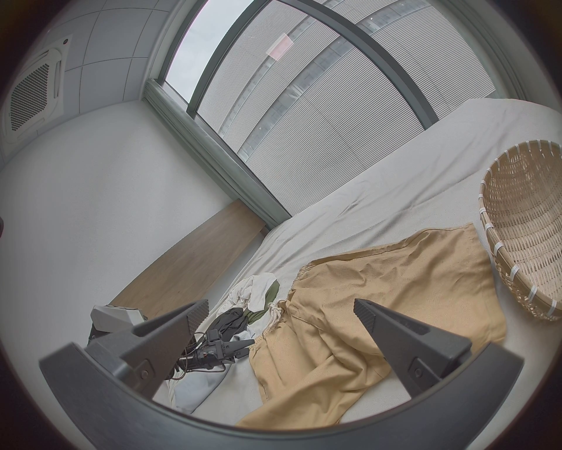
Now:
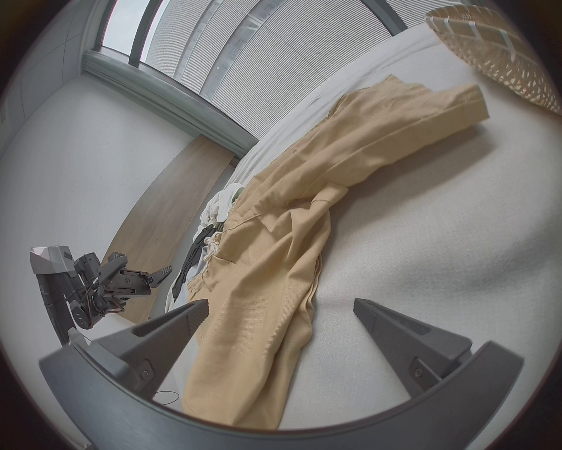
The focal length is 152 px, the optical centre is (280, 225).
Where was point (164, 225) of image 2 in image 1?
[188, 280]
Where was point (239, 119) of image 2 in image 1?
[276, 193]
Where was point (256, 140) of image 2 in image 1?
[289, 215]
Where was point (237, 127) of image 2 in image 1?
[273, 201]
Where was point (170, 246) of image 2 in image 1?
[189, 302]
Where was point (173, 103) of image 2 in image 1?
[220, 165]
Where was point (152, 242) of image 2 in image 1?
[173, 293]
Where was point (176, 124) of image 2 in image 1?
[218, 183]
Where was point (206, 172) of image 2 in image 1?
[237, 237]
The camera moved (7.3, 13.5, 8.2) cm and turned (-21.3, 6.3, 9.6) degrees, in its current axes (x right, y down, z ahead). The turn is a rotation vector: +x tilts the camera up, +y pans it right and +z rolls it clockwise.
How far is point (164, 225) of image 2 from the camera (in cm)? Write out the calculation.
Match in image 1: (188, 280)
Lens distortion: too large to triangulate
Depth ≈ 82.1 cm
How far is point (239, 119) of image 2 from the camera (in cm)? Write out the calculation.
Match in image 1: (276, 193)
Lens distortion: too large to triangulate
Depth ≈ 112.4 cm
